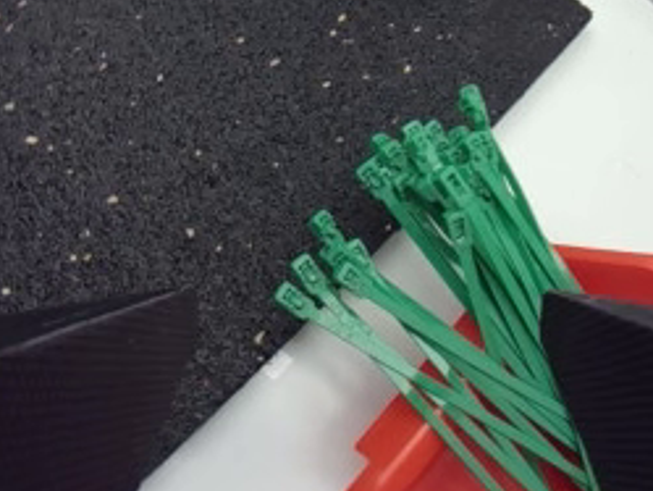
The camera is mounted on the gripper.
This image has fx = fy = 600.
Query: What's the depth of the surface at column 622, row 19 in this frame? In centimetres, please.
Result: ~38.5 cm
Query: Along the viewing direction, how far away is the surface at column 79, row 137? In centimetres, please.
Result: ~29.2 cm
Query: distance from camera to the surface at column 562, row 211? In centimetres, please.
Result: ~33.3 cm
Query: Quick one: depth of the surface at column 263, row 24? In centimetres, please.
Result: ~32.4 cm
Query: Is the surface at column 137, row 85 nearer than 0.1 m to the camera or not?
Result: no
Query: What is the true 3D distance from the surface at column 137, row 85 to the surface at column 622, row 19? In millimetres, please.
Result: ~346 mm
